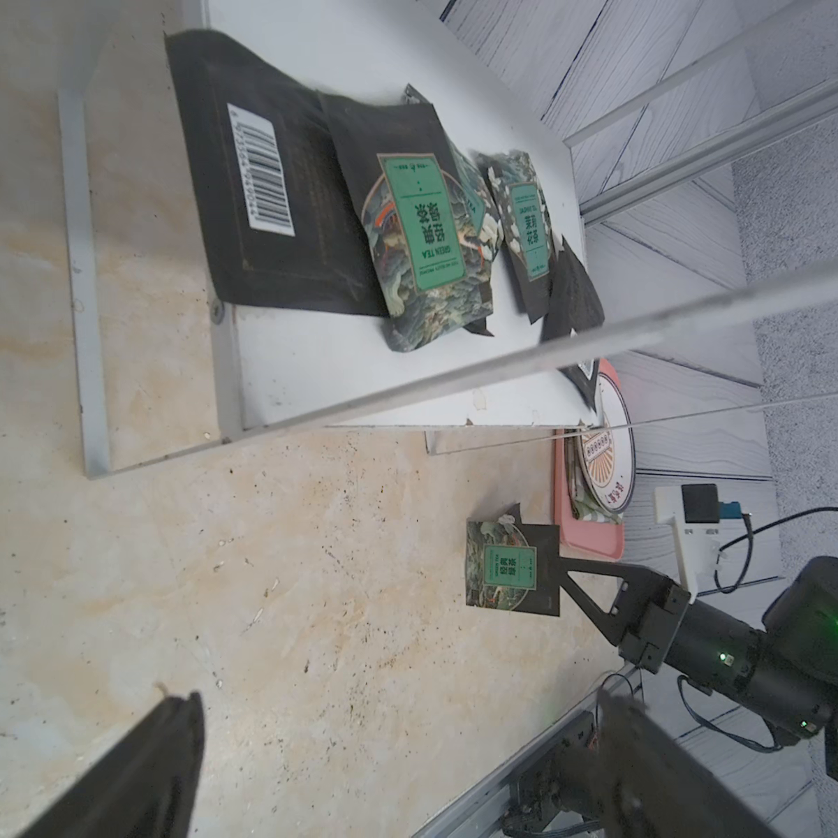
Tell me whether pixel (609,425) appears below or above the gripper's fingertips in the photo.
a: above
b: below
a: above
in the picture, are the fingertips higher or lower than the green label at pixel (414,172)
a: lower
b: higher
a: lower
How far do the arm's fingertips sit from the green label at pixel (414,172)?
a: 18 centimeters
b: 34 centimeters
a: 18 centimeters
